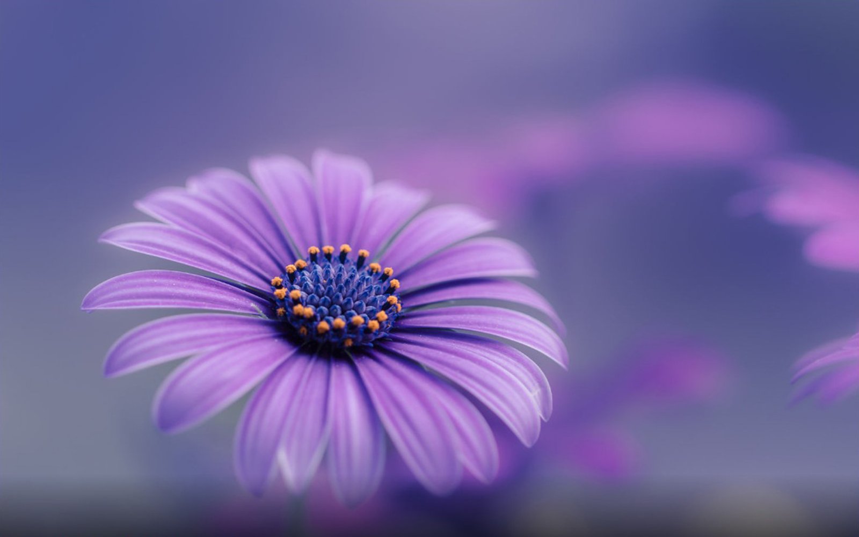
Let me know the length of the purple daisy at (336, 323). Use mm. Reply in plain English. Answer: Physically, the purple daisy at (336, 323) is about 60 mm in length.
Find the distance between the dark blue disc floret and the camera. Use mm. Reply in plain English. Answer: From the viewpoint of this photo, the dark blue disc floret is 150 mm away.
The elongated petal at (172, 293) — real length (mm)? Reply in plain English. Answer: The actual length of the elongated petal at (172, 293) is close to 22 mm.
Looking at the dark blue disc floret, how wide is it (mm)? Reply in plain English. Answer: From the image, the width of the dark blue disc floret is estimated at 18 mm.
